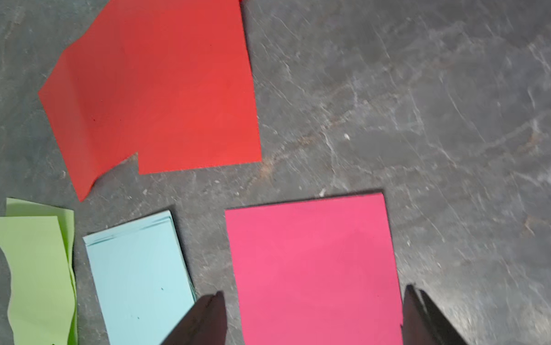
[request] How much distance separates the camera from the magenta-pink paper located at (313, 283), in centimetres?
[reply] It's 26.2cm away.
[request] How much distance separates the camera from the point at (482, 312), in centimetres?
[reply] It's 20.3cm away.
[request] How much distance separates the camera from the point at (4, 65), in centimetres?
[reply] It's 46.3cm away.
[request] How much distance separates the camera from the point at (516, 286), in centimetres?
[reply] It's 19.1cm away.
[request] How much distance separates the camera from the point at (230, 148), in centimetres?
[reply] It's 28.9cm away.
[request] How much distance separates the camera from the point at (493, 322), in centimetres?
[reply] It's 20.1cm away.
